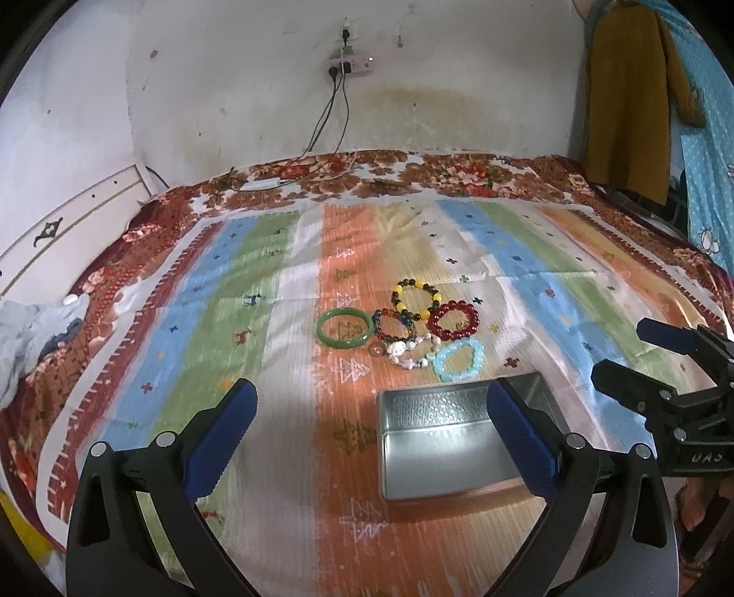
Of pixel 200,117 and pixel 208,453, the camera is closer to pixel 208,453.
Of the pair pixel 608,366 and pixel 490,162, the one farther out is pixel 490,162.
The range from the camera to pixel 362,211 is 69 cm.
